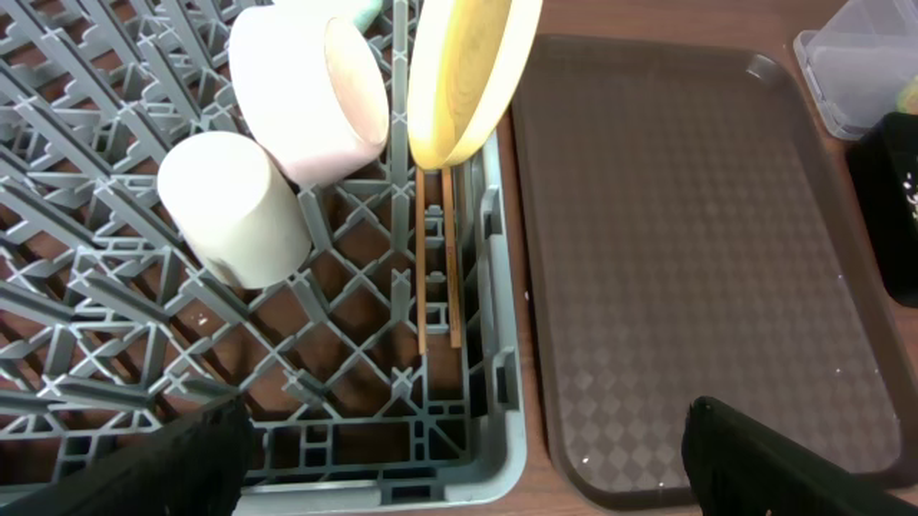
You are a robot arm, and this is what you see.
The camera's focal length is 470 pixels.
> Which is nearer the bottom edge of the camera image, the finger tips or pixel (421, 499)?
Pixel (421, 499)
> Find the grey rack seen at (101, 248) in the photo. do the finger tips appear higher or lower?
Lower
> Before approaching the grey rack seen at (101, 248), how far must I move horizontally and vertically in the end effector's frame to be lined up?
Left 25.6 cm and down 6.5 cm
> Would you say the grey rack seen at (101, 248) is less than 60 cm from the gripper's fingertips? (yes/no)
Yes
